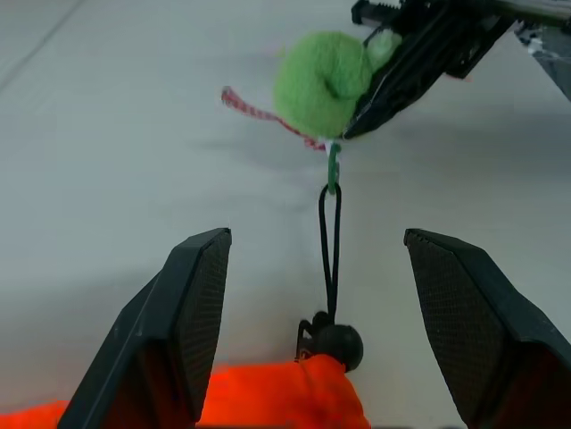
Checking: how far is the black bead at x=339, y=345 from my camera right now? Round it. 4 inches
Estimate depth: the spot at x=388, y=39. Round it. 6 inches
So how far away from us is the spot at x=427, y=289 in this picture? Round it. 3 inches
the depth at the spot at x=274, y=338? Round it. 5 inches
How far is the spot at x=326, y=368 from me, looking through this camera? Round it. 4 inches
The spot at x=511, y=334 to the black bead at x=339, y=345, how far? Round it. 2 inches
